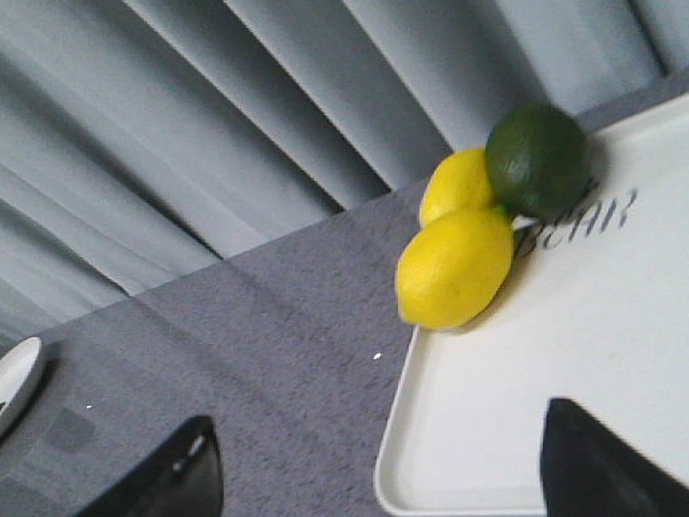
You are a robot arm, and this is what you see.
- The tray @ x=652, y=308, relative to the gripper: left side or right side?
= right
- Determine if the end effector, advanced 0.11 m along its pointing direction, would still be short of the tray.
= yes
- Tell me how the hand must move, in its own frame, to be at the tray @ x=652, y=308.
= right: 0.142 m, then down: 0.067 m, then forward: 0.223 m
